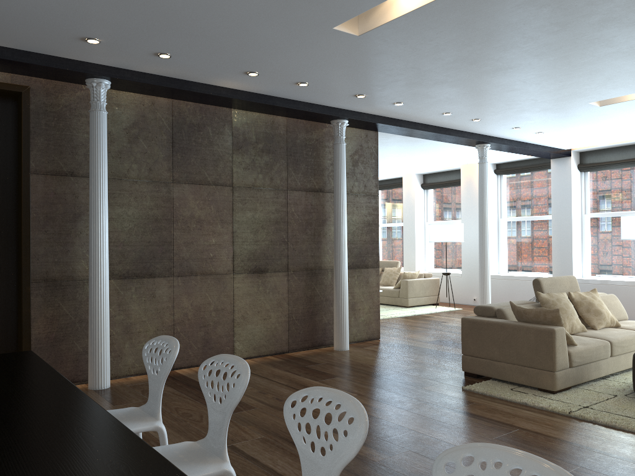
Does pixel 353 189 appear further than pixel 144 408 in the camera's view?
Yes

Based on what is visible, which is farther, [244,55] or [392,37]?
[244,55]

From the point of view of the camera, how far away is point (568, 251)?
10.0 meters

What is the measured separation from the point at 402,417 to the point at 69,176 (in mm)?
3755

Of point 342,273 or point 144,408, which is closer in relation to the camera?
point 144,408

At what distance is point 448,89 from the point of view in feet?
19.5

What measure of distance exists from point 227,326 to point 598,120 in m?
5.68

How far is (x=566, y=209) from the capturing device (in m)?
10.1

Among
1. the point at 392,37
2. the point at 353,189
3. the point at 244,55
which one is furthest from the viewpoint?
the point at 353,189

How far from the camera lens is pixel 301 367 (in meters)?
5.97

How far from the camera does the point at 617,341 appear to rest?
5.39 meters

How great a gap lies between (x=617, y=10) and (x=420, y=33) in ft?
4.62

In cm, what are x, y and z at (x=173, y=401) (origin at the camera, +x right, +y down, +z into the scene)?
(-122, 139, 468)

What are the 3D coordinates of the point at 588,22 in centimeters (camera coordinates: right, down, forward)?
(205, -164, 416)

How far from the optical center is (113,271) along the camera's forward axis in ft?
18.0

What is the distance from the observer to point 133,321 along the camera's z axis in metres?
5.61

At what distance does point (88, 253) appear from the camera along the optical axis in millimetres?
5171

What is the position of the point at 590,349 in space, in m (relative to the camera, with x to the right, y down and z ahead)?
(2.51, 1.02, 5.06)

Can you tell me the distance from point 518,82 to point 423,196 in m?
7.58

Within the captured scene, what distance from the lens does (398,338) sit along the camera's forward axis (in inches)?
303

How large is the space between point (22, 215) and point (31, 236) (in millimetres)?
204

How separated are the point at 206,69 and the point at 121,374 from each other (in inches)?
123

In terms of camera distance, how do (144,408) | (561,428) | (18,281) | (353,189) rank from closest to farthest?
(144,408) < (561,428) < (18,281) < (353,189)
